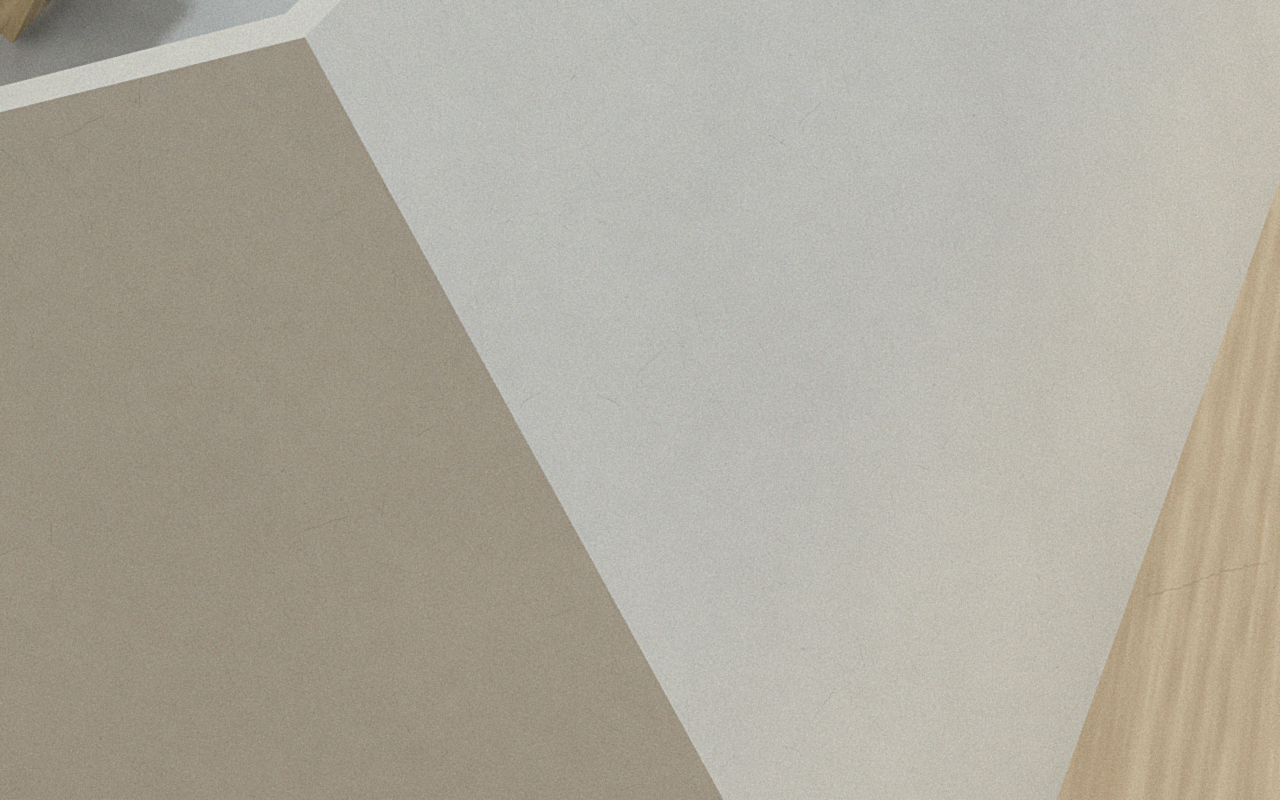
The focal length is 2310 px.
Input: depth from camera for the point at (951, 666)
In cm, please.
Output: 32.0
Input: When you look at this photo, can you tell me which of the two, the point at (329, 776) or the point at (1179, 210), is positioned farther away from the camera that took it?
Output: point at (1179, 210)
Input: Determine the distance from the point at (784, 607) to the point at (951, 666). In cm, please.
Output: 4.6
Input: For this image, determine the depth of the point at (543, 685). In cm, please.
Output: 26.8
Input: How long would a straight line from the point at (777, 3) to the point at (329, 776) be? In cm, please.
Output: 11.5
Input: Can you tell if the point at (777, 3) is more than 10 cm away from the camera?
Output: Yes.
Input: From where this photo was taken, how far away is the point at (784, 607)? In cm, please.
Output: 28.4
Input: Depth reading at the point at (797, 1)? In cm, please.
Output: 30.2
